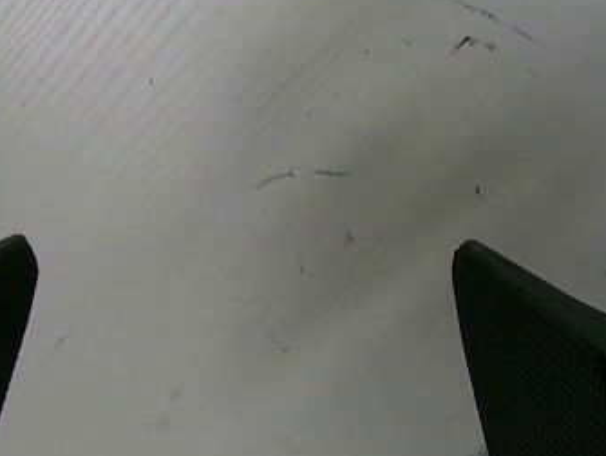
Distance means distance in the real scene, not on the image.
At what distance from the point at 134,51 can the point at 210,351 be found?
0.123 m

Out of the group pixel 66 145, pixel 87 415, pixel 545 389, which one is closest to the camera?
pixel 545 389

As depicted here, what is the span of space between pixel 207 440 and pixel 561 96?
0.197 metres

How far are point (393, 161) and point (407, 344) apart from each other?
0.244 ft

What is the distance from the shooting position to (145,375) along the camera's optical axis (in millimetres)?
295

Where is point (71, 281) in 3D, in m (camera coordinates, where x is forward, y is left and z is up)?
(0.283, 0.093, -0.021)

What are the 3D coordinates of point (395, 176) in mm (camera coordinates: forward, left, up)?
(264, -34, 19)

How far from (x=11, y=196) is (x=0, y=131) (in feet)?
0.085

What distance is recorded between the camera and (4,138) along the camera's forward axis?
10.45 inches

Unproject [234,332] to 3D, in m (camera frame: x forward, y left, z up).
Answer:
(0.287, 0.028, -0.041)

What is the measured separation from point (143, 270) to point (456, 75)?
14.1 centimetres

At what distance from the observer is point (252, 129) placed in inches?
10.25

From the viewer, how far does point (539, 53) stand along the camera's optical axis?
24.8 cm

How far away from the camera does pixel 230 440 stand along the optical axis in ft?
0.995

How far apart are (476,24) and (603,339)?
0.570 ft

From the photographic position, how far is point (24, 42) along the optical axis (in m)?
0.253

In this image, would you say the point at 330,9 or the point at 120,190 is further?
the point at 120,190

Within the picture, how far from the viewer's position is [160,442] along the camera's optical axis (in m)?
0.305

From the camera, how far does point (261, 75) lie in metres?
0.254

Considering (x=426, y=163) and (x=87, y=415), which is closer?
(x=426, y=163)

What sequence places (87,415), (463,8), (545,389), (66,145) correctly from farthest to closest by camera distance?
(87,415) → (66,145) → (463,8) → (545,389)

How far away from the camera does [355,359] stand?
289 millimetres

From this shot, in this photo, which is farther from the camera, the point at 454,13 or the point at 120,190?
the point at 120,190
